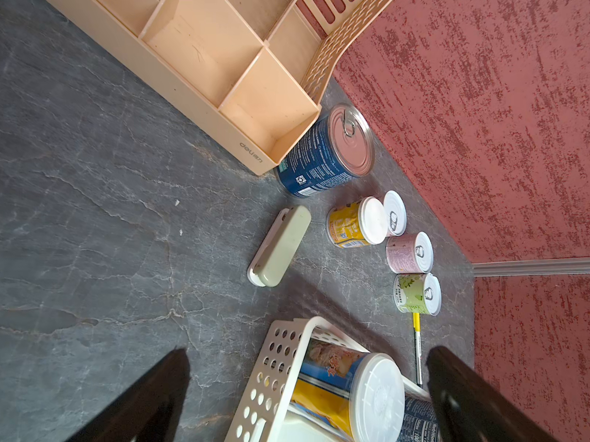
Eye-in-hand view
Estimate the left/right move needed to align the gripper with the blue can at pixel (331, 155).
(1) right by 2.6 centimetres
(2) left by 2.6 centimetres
(1)

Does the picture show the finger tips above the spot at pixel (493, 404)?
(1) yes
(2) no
(1)

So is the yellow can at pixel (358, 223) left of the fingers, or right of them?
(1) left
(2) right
(2)

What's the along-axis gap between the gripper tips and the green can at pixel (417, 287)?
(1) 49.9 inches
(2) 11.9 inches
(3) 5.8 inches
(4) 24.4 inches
(2)

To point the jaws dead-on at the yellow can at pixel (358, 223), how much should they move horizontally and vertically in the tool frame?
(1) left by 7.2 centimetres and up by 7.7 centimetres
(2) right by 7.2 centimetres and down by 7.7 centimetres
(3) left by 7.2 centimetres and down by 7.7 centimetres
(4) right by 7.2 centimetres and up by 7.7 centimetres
(2)

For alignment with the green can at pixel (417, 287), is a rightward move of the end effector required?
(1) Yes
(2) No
(1)

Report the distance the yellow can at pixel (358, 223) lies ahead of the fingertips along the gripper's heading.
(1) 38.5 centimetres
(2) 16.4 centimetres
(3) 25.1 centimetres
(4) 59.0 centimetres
(3)

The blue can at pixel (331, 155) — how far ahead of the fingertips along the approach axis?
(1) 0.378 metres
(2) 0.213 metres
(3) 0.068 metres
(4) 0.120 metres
(2)

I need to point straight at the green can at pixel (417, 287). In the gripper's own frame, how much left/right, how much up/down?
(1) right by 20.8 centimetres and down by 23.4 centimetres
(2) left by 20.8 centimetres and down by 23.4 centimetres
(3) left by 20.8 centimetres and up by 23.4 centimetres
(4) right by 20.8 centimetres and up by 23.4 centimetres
(1)

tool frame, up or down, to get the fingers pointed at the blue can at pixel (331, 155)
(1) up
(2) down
(1)

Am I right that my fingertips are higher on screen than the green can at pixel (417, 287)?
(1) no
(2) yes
(1)

